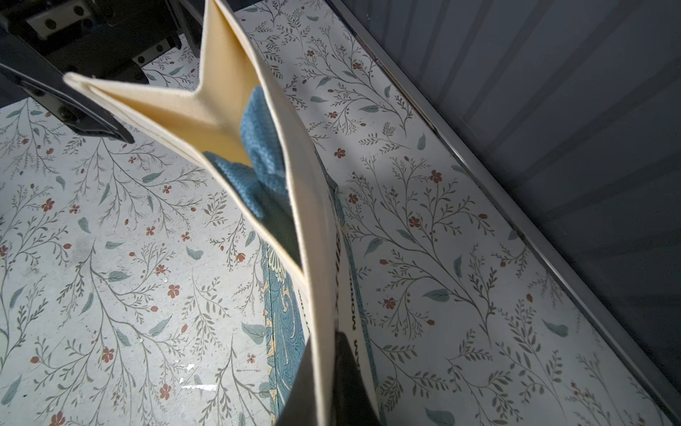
Of the two, the point at 310,351 and the point at 581,284, which is closest to the camera?

point at 310,351

how far away is the point at 118,349 from the camera in this shot
I need it in m. Just the number.

0.293

I'd like the distance from the camera to the point at 326,131. I need it in m. Just the number.

0.388

Who's closer to the camera, the point at 111,239 or the point at 568,302?

point at 568,302

What depth would a depth sensor at the camera report for the point at 543,148 in m? Just the number.

0.291

Find the real distance, not the image one, between the point at 118,349 and the point at 543,148. I need it in m. Just the number.

0.571

